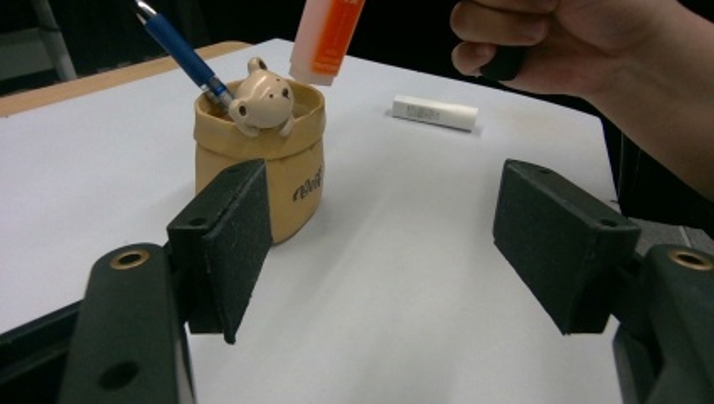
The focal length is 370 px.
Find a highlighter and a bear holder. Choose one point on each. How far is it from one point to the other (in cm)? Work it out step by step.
Highlighter: at (320, 22), depth ≈ 17.6 cm
Bear holder: at (268, 130), depth ≈ 18.2 cm
Offset in the image plane ≈ 5.8 cm
Depth offset = 18.2 - 17.6 = 0.6 cm
Total distance = sqrt(offset in the image plane^2 + depth offset^2) = sqrt(5.8^2 + 0.6^2) = 5.8 cm
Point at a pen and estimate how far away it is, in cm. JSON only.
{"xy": [157, 24], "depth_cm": 18.3}
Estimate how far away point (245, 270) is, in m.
0.090
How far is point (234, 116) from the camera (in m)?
0.164
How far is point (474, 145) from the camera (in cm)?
36.5
